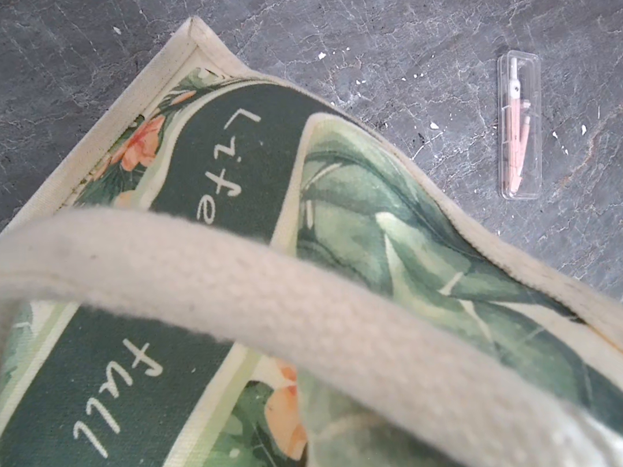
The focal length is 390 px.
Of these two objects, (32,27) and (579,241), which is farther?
(579,241)

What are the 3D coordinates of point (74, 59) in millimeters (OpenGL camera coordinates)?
(-159, 109, -274)

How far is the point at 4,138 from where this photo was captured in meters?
0.260

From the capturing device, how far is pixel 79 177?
0.860 feet

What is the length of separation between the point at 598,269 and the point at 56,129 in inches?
21.34

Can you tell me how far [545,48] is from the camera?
16.29 inches

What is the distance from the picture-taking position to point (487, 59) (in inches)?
15.26

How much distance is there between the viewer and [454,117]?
0.372m

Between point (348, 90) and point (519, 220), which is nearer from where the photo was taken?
point (348, 90)

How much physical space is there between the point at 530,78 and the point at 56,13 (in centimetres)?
42.5

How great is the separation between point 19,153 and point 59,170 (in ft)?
0.084

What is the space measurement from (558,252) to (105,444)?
446 mm

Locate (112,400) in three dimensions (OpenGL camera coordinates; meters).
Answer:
(-0.067, -0.053, -0.133)

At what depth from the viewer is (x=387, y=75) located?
35.0 cm

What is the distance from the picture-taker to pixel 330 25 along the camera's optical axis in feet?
1.094

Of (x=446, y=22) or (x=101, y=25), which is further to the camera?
(x=446, y=22)

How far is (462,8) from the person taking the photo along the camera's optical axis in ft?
1.243
